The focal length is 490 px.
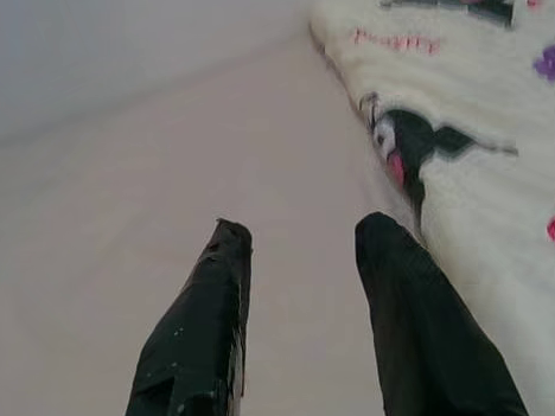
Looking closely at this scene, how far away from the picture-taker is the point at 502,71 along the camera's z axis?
24.79 inches

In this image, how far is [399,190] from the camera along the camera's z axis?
595 mm

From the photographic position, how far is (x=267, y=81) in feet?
2.806

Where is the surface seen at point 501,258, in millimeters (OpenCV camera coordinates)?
(192, 44, 430)

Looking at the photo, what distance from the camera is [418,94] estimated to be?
24.61 inches

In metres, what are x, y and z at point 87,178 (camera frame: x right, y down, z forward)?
(-0.314, -0.049, 0.788)

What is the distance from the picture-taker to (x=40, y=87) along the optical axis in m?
0.880

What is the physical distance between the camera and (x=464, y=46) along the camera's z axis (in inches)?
27.17

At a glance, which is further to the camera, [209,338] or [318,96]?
[318,96]

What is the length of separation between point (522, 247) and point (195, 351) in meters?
0.431

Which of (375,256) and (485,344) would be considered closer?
(485,344)

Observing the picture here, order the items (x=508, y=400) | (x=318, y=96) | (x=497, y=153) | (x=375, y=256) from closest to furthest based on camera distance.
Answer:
1. (x=508, y=400)
2. (x=375, y=256)
3. (x=497, y=153)
4. (x=318, y=96)

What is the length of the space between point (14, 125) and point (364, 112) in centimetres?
67.5

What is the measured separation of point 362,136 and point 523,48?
0.244 metres

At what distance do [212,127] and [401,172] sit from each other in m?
0.354

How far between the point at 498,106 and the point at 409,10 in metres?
0.280

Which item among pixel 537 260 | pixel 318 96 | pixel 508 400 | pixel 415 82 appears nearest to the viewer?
pixel 508 400

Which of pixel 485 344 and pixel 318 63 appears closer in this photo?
pixel 485 344

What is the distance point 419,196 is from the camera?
20.61 inches

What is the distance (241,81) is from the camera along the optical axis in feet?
2.875

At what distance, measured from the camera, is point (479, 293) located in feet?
1.390

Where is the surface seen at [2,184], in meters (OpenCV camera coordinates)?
(-0.481, -0.041, 0.829)

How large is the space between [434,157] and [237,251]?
479 millimetres
